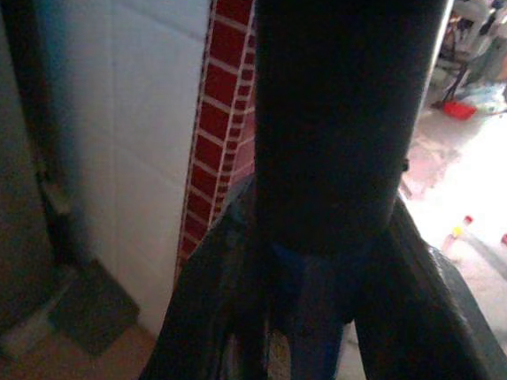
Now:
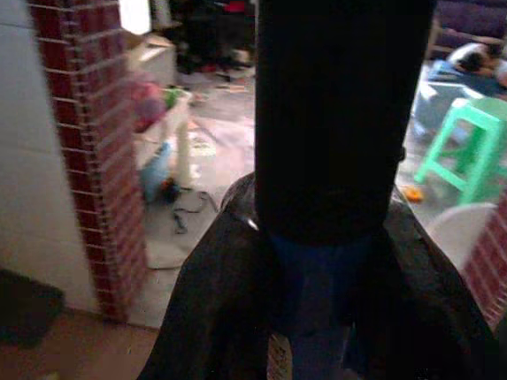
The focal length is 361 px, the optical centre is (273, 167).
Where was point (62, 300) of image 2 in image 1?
[137, 315]
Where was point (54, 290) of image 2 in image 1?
[133, 303]
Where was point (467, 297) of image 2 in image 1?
on the gripper
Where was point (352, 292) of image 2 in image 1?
on the gripper
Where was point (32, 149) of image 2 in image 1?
[160, 168]
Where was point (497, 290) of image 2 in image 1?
out of view
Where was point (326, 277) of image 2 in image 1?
on the gripper
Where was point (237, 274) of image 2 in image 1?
on the gripper
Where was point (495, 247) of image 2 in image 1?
out of view
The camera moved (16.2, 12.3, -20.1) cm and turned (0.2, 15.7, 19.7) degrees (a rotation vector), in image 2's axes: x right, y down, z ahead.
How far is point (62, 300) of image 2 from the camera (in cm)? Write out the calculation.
In image 1: (137, 315)
Lens distortion: small
With the camera's turn undone = (137, 315) rotated by (-0.2, -15.7, -19.7) degrees = (81, 397)
Parallax in y = 397 − 300 = 97 px
Pixels from centre = 397 − 167 = 230 px
Depth = (focal length × move down − pixels from centre × move ahead) ÷ parallax = (361 × 12.3 − 230 × (-20.1)) ÷ 97 = (4440.3 − (-4623)) ÷ 97 = 9063.3 ÷ 97 = 93.4 cm
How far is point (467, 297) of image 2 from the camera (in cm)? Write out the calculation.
In image 1: it moves with the camera, so can't triangulate
Depth by eye ≈ 6.3 cm
